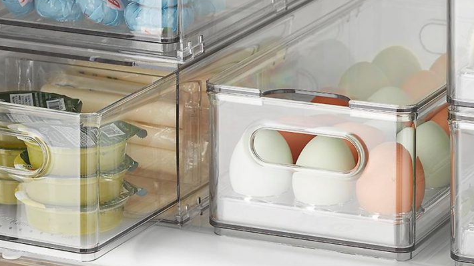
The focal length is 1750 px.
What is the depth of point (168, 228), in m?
1.414
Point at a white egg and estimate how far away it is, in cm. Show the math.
Pixel: (323, 183)
Edge pixels: (314, 206), (334, 137)
Size in pixels = sqrt((334 - 314)^2 + (206 - 137)^2) = 72 px
Actual size: about 5.5 cm
Depth = focal length * actual size / size in pixels = 1750 * 5.5 / 72 = 133.7 cm
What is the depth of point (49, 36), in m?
1.427
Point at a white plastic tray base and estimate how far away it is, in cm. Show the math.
Pixel: (334, 221)
Edge pixels: (217, 215), (442, 221)
Size in pixels = sqrt((442 - 217)^2 + (221 - 215)^2) = 225 px
Actual size: about 17.4 cm
Depth = focal length * actual size / size in pixels = 1750 * 17.4 / 225 = 135.3 cm
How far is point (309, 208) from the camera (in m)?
1.345
